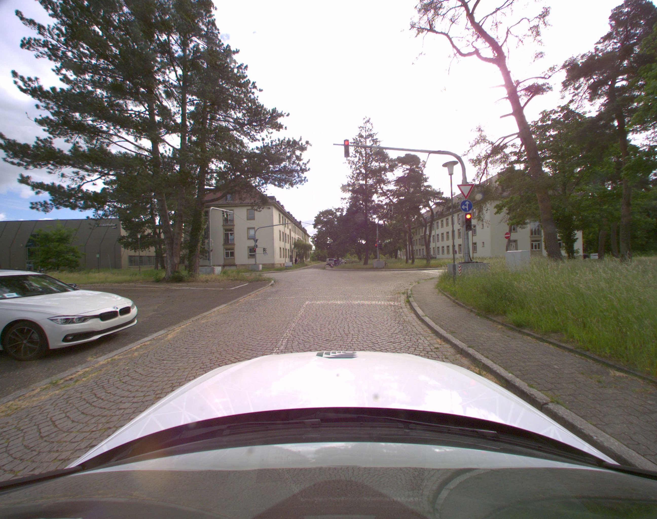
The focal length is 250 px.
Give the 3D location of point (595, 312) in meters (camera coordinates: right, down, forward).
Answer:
(4.17, 0.85, 3.90)

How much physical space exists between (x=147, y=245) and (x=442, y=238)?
63696 millimetres

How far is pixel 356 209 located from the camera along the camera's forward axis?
39.1 meters

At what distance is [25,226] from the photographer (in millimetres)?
45715

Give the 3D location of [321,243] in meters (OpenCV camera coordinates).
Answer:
(-2.48, -3.23, 53.90)

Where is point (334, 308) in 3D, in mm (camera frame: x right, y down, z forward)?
(54, 1552, 7699)

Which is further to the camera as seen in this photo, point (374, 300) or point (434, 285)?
point (434, 285)

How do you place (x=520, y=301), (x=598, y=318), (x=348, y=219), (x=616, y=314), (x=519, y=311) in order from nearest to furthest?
(x=616, y=314)
(x=598, y=318)
(x=519, y=311)
(x=520, y=301)
(x=348, y=219)

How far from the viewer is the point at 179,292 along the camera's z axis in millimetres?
12398

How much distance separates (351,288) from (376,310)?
5560 mm

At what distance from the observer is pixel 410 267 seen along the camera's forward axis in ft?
107

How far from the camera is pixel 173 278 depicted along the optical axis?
1701cm

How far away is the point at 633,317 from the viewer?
3.48 meters

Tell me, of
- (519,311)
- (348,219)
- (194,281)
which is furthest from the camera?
(348,219)

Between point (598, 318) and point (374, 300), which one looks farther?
point (374, 300)

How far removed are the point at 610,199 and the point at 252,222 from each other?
147ft

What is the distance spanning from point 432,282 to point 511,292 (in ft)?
27.6

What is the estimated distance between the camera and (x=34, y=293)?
4765mm

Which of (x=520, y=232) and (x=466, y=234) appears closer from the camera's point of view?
(x=520, y=232)

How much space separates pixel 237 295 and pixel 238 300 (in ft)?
3.85

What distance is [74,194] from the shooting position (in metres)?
11.8

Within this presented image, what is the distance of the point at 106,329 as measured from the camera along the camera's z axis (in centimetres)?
471

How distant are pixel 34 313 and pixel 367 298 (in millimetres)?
8393
